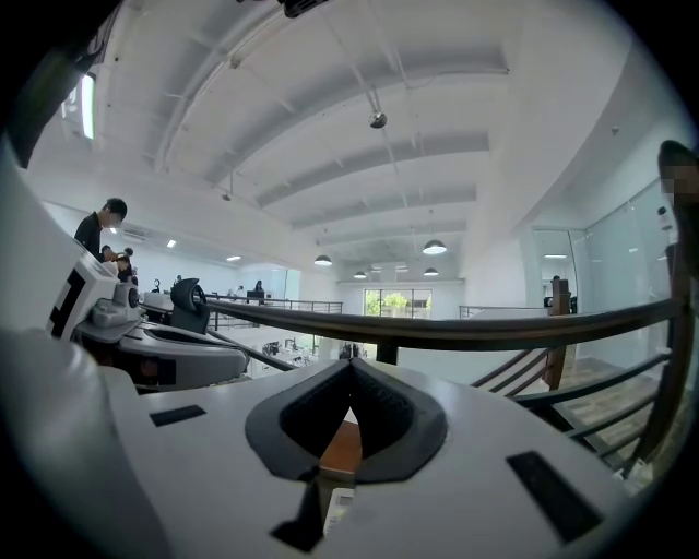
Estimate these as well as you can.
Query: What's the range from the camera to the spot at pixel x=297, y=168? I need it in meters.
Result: Looks like 2.981 meters.
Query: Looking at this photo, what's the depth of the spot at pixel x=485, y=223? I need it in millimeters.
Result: Depth: 2863 millimeters.
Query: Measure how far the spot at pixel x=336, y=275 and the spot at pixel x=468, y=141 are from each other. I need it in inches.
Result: About 202.1 inches apart.
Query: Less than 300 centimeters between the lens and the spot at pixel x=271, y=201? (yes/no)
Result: No
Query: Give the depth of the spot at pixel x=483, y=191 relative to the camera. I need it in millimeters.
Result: 2646 millimeters, roughly.
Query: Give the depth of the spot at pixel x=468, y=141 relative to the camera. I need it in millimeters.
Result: The spot at pixel x=468, y=141 sits about 1947 millimeters away.
